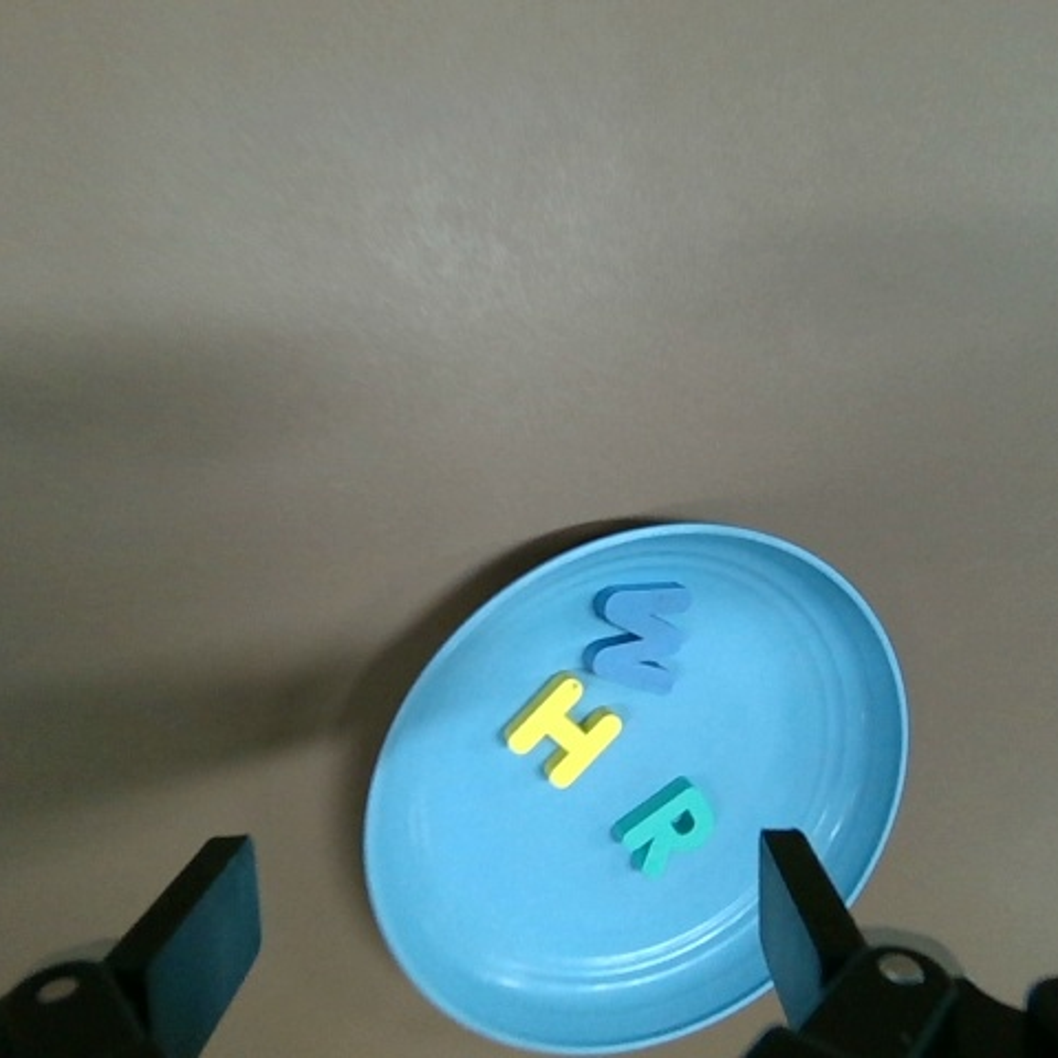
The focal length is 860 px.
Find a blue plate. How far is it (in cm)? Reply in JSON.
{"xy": [739, 684], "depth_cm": 31.2}
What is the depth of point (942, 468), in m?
0.32
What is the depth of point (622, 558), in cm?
28.0
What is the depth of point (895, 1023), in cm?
9.4
